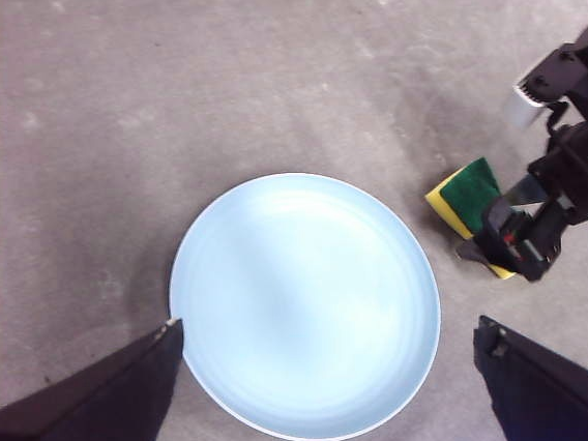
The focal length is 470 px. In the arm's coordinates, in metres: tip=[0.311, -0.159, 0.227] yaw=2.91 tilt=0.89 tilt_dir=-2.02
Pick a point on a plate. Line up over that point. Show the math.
Plate: pixel (305, 307)
Going straight down, the gripper lands at: (248, 431)
Error right in the image ≈ 0.036 m
Error up in the image ≈ 0.088 m
Image right, in the arm's axes = (cos(yaw), sin(yaw)) = (cos(2.91), sin(2.91)) = (-0.973, 0.230)
Image up, in the arm's axes = (-sin(yaw), cos(yaw)) = (-0.230, -0.973)
Move = error right × image right + error up × image up = 0.036 × (-0.973, 0.230) + 0.088 × (-0.230, -0.973) = (-0.055, -0.077) m
Target = tip + move = (0.311, -0.159) + (-0.055, -0.077) = (0.256, -0.236) m
Distance to move = √((-0.055)² + (-0.077)²) = 0.095 m
Lined up to begin with (within 0.02 m)? 0.095 ≥ 0.02, so no
